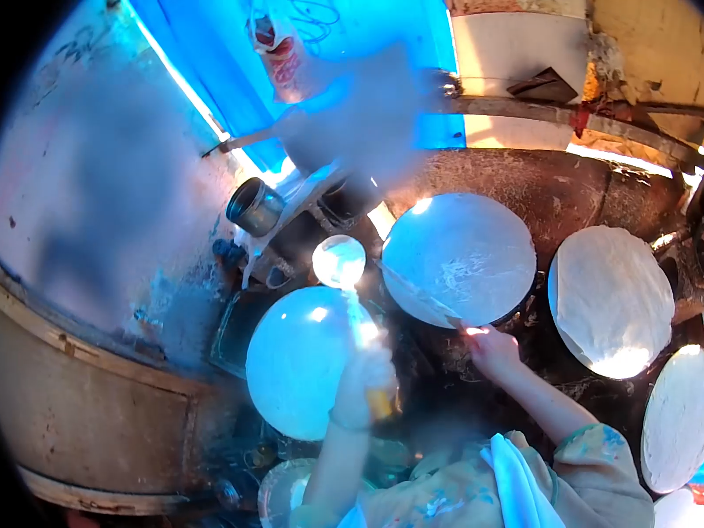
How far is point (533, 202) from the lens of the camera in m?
0.753

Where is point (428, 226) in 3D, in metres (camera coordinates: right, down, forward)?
(0.188, -0.096, 0.653)

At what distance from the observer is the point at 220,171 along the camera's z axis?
0.987 meters

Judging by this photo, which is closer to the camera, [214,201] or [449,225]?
[449,225]

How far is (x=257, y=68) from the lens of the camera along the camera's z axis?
0.615 m

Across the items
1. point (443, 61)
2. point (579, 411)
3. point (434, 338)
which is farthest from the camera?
point (434, 338)

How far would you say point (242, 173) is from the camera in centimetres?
109.9

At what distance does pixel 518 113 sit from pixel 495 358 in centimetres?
55.8

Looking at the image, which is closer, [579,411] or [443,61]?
[579,411]

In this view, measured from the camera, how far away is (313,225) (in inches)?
30.29

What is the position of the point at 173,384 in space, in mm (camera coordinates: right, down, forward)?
(-804, 499, 913)

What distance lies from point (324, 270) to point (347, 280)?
0.158ft

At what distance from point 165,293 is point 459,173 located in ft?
3.601

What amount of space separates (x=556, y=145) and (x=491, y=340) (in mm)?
593

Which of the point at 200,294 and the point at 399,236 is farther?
the point at 200,294

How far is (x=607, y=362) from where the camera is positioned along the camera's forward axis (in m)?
0.330

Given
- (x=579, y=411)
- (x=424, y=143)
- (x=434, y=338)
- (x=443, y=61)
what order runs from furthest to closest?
(x=434, y=338), (x=424, y=143), (x=443, y=61), (x=579, y=411)

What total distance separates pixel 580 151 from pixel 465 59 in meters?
0.406

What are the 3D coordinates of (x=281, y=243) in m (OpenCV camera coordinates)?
(-0.202, -0.059, 0.761)

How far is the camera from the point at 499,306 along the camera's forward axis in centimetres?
49.6

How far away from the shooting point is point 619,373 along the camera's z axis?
30.8cm

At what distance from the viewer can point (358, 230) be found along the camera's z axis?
88.1 cm

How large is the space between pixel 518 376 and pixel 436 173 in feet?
2.235
